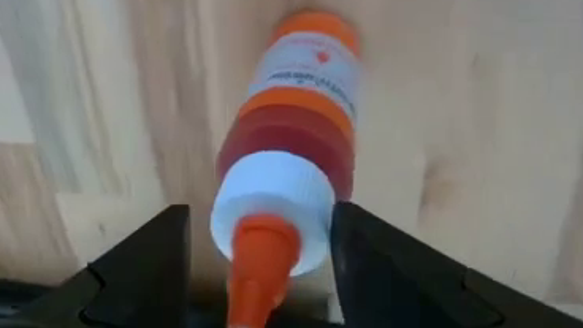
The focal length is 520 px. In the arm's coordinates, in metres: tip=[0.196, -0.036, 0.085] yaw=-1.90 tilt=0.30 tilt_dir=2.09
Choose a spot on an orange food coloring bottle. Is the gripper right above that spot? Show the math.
Orange food coloring bottle: at (292, 143)
Going straight down, the gripper lands at: (264, 229)
Gap right in the image ≈ 0.003 m
Gap up in the image ≈ 0.016 m
Image right, in the arm's axes = (cos(yaw), sin(yaw)) = (cos(-1.90), sin(-1.90)) = (-0.323, -0.946)
Image up, in the arm's axes = (-sin(yaw), cos(yaw)) = (0.946, -0.323)
Move = gap right × image right + gap up × image up = 0.003 × (-0.323, -0.946) + 0.016 × (0.946, -0.323) = (0.014, -0.008) m
New position = tip + move = (0.196, -0.036) + (0.014, -0.008) = (0.210, -0.044) m
Length of the move = √(0.014² + (-0.008)²) = 0.016 m
Lined up (within 0.02 m)? 0.016 < 0.02, so yes
